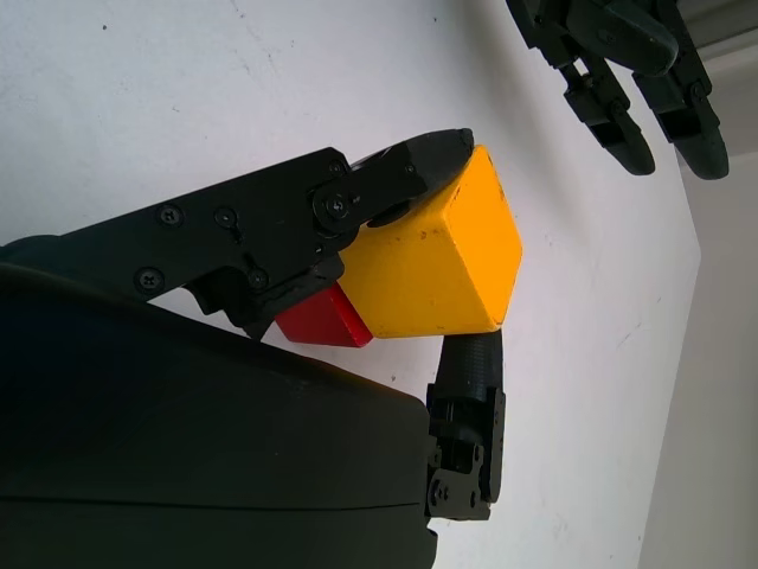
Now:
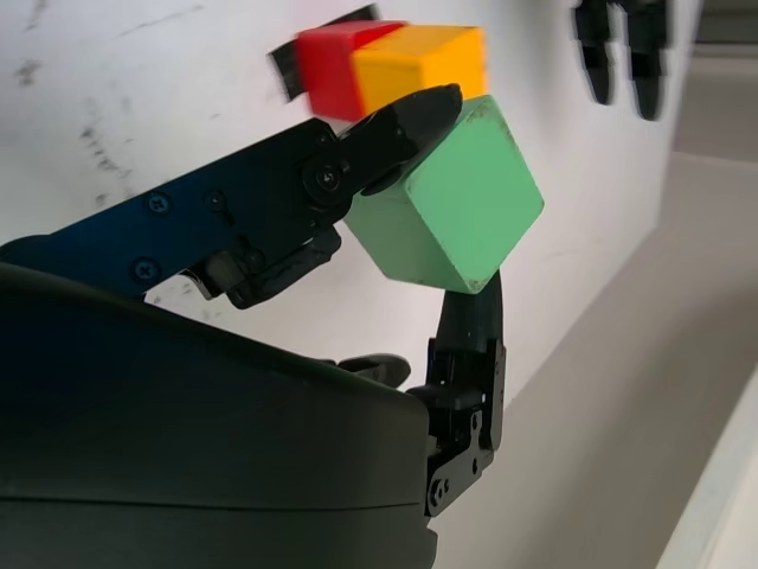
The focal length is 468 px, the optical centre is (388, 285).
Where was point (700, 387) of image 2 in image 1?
out of view
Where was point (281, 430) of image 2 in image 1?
on the gripper
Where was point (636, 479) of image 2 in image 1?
out of view
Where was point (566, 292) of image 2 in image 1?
[648, 369]
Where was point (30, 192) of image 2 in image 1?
out of view
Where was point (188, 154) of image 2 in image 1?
hidden
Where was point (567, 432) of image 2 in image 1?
[730, 536]
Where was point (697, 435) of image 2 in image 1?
out of view
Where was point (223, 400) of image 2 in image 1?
on the gripper
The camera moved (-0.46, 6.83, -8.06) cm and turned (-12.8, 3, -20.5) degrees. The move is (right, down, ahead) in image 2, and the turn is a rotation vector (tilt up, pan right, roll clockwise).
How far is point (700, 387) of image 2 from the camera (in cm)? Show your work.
In image 1: out of view, so can't triangulate
Depth ≈ 81.4 cm
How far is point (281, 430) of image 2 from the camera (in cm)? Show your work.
In image 1: it moves with the camera, so can't triangulate
Depth ≈ 6.7 cm
